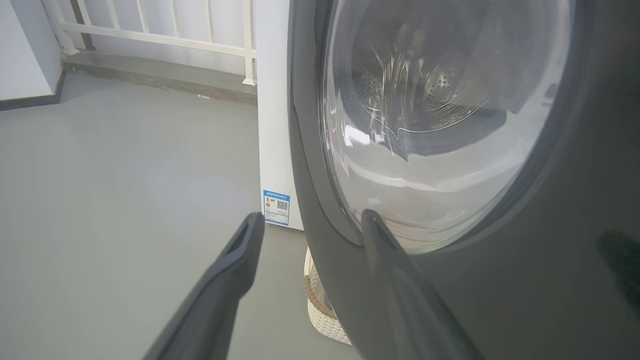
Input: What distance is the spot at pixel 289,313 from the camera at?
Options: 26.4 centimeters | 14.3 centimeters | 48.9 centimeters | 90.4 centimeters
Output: 48.9 centimeters
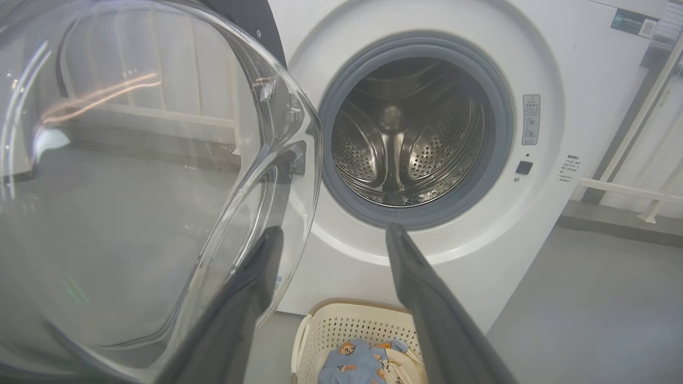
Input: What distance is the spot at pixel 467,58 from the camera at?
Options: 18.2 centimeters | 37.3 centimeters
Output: 37.3 centimeters
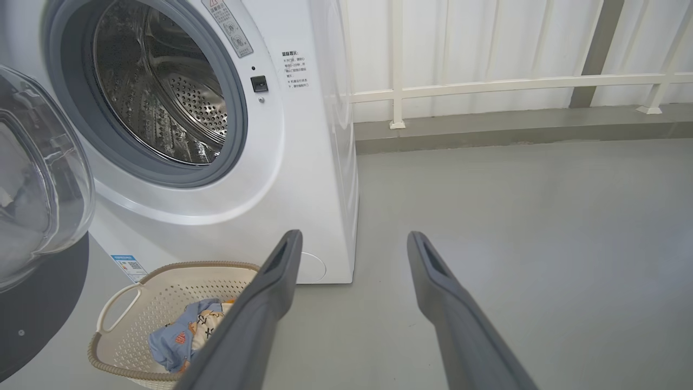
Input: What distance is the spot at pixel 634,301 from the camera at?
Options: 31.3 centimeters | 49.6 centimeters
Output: 49.6 centimeters
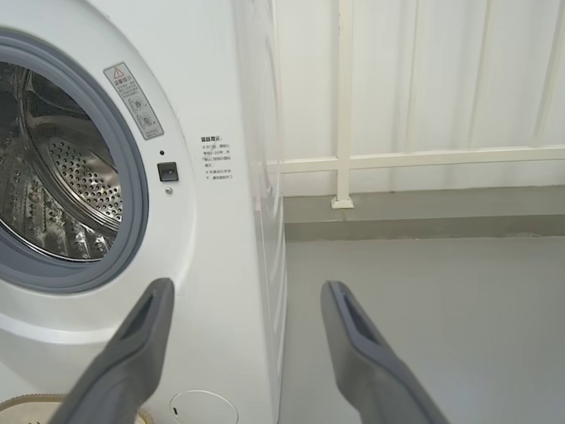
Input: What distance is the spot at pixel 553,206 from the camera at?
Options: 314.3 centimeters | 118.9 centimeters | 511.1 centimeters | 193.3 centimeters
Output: 118.9 centimeters
